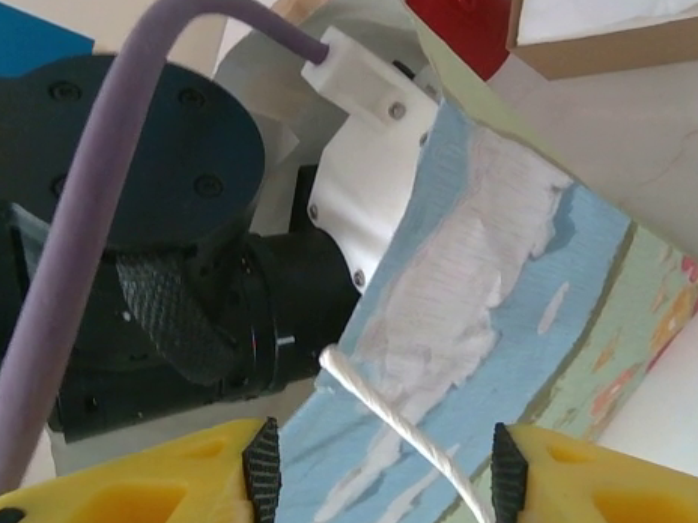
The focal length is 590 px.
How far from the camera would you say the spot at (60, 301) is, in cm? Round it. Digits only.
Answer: 10
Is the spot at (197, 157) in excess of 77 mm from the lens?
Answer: yes
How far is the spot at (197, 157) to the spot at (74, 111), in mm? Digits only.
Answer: 27
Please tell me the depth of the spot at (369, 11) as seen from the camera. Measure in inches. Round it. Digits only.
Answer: 7
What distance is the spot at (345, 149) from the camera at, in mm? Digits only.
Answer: 201
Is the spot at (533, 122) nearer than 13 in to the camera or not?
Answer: no
